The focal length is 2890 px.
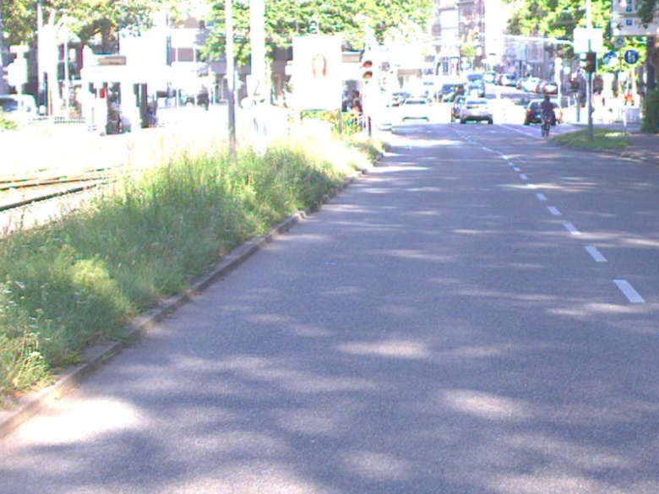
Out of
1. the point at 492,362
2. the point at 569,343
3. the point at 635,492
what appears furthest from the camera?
the point at 569,343

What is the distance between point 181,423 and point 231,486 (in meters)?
2.12

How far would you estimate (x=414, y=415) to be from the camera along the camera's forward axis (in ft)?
46.1

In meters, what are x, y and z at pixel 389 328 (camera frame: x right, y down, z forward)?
(0.40, 0.54, 19.29)

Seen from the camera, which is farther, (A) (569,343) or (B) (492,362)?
(A) (569,343)

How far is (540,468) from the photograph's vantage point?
12.1 meters

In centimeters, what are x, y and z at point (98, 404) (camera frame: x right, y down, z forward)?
(-115, 78, 1457)

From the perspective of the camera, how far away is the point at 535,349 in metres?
17.7

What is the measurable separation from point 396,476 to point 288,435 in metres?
1.42

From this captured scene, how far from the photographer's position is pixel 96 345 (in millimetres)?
16562

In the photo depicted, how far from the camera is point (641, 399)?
14.7 meters

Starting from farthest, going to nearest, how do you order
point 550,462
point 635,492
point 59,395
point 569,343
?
point 569,343 > point 59,395 > point 550,462 > point 635,492

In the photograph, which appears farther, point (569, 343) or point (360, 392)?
point (569, 343)

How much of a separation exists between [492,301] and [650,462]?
9540mm

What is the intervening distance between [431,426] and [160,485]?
2.31 m

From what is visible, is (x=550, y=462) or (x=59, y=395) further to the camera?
(x=59, y=395)

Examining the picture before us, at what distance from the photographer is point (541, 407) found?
568 inches

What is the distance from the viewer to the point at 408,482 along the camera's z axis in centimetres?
1159

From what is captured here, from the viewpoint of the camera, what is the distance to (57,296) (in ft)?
56.8

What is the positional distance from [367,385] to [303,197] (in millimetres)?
20458

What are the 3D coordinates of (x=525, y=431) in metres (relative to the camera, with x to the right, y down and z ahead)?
(0.90, 0.84, 13.30)

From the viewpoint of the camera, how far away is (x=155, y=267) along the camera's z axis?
20.7 metres

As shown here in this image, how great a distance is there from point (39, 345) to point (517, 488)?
13.6 ft
